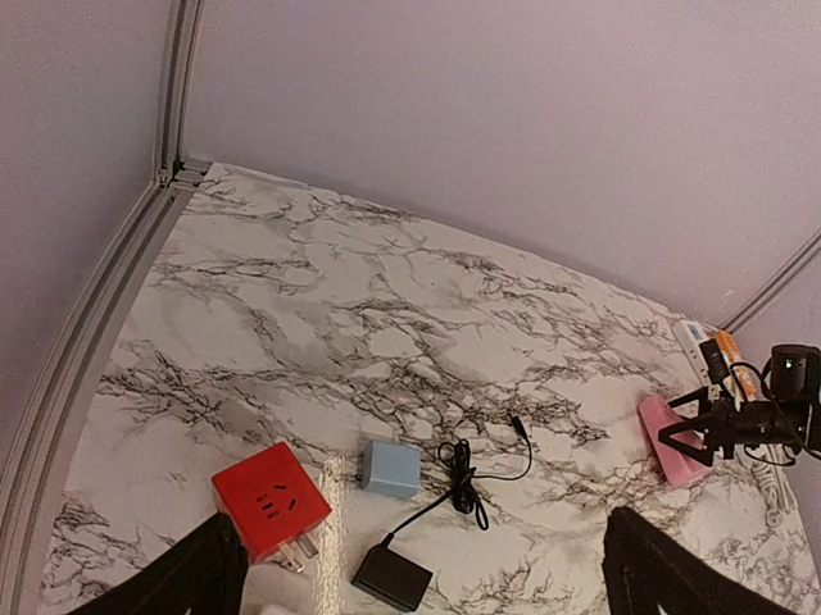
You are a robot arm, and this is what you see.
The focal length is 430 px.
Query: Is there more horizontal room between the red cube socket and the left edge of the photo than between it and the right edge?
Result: No.
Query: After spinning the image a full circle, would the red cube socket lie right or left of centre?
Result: Left.
